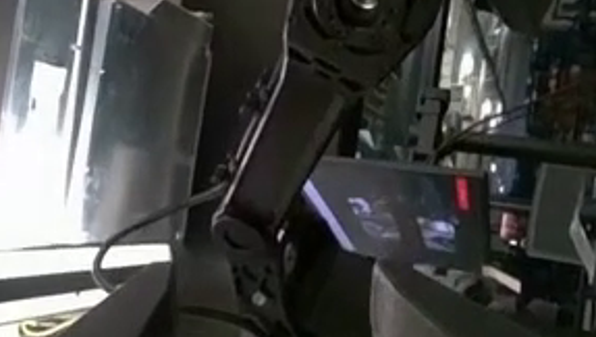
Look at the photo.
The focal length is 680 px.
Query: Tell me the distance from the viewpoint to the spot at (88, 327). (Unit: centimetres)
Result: 7.7 cm
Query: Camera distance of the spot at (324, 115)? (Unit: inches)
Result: 12.4 in
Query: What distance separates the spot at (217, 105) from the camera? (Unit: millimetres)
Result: 3459 mm
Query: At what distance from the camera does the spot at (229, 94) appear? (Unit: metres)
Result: 3.450 m
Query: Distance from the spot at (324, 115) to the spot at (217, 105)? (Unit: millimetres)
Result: 3190 mm
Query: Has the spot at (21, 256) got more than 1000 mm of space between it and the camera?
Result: Yes
